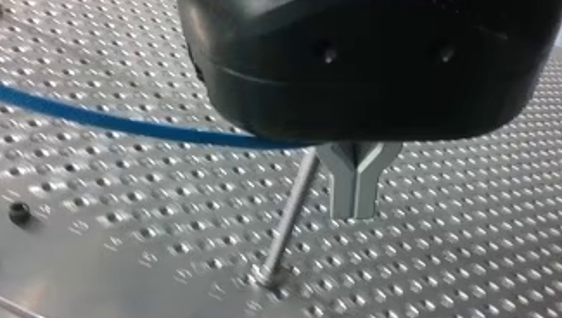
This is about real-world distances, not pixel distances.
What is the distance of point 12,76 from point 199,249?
185 mm

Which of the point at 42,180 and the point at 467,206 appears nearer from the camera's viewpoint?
the point at 42,180

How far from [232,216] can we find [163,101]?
121mm

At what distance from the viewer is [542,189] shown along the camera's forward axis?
44.6cm

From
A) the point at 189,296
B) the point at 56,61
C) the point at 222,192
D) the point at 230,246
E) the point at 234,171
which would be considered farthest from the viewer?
the point at 56,61

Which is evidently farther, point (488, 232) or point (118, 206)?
point (488, 232)

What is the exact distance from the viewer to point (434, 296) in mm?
312

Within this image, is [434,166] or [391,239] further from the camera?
[434,166]

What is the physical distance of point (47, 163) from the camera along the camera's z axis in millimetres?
312

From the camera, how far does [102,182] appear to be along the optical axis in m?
0.315

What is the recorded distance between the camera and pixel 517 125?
0.532m

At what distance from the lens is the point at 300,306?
0.280 m

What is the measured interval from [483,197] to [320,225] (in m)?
0.156

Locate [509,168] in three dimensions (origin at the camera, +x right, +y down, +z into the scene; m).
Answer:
(0.202, 0.008, 0.457)

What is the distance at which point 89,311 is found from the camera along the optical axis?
0.246 meters

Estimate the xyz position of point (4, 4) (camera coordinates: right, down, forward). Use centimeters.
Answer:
(-21.8, -12.2, 43.3)

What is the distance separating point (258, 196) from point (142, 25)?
0.218 metres

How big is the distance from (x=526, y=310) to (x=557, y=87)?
0.427 metres

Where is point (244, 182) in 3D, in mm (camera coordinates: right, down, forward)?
(-24, 15, 348)

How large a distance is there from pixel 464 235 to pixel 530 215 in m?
0.080

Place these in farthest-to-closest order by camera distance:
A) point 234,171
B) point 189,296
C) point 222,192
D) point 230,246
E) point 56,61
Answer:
point 56,61, point 234,171, point 222,192, point 230,246, point 189,296

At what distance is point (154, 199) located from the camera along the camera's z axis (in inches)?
12.32

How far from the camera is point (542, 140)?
1.704 ft
